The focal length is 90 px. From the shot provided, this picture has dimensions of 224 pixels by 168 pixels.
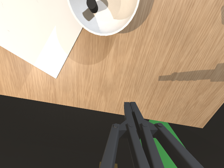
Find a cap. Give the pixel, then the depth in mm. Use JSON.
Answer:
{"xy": [92, 6], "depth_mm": 145}

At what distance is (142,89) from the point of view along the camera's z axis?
0.234 metres

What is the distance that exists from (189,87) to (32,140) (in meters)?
2.402

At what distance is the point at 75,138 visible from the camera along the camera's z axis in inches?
63.65

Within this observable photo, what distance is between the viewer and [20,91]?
23.9 cm

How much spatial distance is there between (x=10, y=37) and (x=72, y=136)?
5.911ft

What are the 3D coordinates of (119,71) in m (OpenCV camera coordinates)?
(0.018, -0.030, 0.216)

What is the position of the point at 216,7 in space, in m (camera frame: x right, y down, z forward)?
(0.191, -0.140, 0.167)

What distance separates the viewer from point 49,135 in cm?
159.4

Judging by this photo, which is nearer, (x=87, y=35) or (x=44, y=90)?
(x=87, y=35)

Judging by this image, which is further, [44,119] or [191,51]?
[44,119]

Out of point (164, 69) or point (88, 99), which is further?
point (88, 99)

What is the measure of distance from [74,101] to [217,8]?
360 mm

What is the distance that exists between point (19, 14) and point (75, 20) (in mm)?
103

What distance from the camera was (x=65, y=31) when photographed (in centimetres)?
18.3

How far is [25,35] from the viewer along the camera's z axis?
0.612 ft

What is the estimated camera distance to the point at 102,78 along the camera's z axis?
0.223 m

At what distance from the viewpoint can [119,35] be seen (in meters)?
0.186
